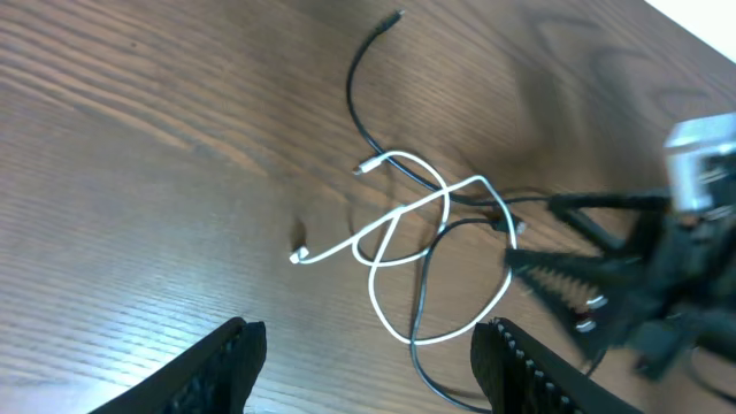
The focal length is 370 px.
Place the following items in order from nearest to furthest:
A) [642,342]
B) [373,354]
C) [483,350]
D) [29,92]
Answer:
[483,350] < [642,342] < [29,92] < [373,354]

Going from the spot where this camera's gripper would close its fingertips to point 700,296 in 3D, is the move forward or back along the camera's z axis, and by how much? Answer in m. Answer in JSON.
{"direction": "forward", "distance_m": 0.082}

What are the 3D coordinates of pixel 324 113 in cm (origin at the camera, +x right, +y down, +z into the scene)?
(-3.9, -8.1, 31.9)

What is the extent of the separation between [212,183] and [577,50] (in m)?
0.407

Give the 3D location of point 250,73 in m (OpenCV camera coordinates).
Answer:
(-0.097, -0.109, 0.300)

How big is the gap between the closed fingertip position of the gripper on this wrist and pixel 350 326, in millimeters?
239

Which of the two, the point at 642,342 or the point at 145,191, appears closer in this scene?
the point at 642,342

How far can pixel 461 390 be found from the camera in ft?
1.176

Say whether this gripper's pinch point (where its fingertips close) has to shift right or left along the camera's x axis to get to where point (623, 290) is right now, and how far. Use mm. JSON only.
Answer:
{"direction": "right", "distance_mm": 127}

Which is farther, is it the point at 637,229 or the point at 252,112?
the point at 252,112

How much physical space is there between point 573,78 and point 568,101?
0.090 ft

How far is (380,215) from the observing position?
33.4cm

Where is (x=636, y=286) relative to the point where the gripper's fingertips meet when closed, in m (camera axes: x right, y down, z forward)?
(0.132, 0.005, 0.087)

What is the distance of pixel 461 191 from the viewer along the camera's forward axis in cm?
36.2

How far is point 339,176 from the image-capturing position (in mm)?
322

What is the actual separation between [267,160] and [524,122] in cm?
26.4

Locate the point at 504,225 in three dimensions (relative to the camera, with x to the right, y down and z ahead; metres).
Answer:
(0.134, 0.018, 0.376)

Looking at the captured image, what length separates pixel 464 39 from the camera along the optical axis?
366 millimetres

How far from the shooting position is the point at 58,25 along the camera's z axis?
0.850 ft

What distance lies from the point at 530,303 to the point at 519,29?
0.286 metres

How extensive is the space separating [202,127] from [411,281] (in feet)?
0.716

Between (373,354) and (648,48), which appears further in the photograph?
(648,48)

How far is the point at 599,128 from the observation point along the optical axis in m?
0.422

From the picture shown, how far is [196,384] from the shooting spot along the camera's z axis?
67 millimetres

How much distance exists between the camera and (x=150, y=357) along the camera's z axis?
274 millimetres

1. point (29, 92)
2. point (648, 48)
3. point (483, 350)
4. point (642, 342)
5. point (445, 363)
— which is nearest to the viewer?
point (483, 350)

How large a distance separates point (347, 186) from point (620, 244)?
214mm
